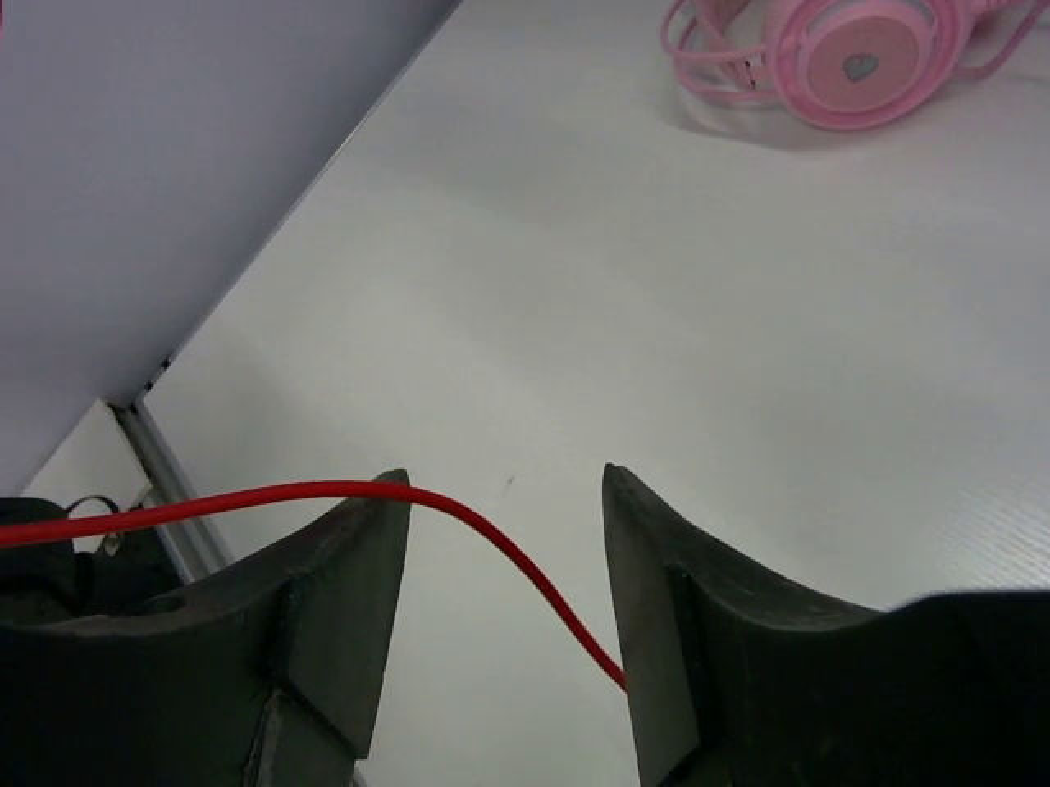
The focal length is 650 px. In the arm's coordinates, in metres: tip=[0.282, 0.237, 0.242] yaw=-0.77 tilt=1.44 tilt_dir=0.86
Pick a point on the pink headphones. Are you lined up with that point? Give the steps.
Pink headphones: at (850, 64)
Spot straight below the gripper: (722, 642)
Offset right in the image ≈ 0.132 m
Offset up in the image ≈ 0.267 m
Image right, in the arm's axes = (cos(yaw), sin(yaw)) = (cos(-0.77), sin(-0.77)) = (0.718, -0.696)
Image up, in the arm's axes = (-sin(yaw), cos(yaw)) = (0.696, 0.718)
Move = offset right × image right + offset up × image up = 0.132 × (0.718, -0.696) + 0.267 × (0.696, 0.718) = (0.281, 0.100) m
New position = tip + move = (0.282, 0.237) + (0.281, 0.100) = (0.563, 0.337) m
Distance to move = √(0.281² + 0.100²) = 0.298 m
Lined up (within 0.02 m)? 0.298 ≥ 0.02, so no
